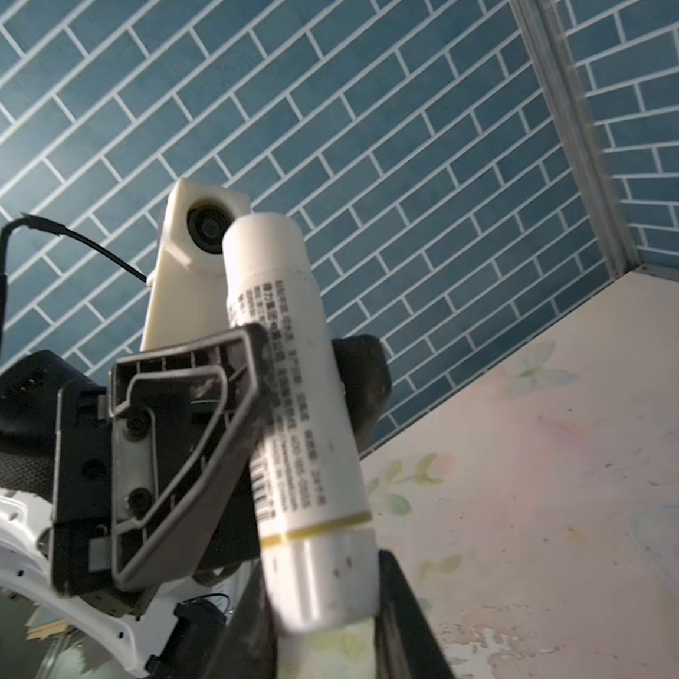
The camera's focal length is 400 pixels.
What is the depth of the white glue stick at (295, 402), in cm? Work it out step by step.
True span ≈ 9.1 cm
Opposite edges: (267, 213), (330, 628)
Span in pixels = √((330 − 267)² + (628 − 213)²) = 420 px
Depth = focal length × true span ÷ span in pixels = 400 × 9.1 ÷ 420 = 8.7 cm
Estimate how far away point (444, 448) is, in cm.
59.4
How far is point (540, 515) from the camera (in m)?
0.439
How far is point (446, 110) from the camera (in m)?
0.584
